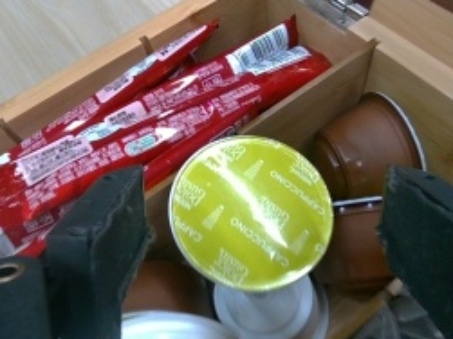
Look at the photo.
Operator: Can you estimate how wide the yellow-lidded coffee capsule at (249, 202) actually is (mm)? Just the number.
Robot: 52
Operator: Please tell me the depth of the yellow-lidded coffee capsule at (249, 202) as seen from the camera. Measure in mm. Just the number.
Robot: 126
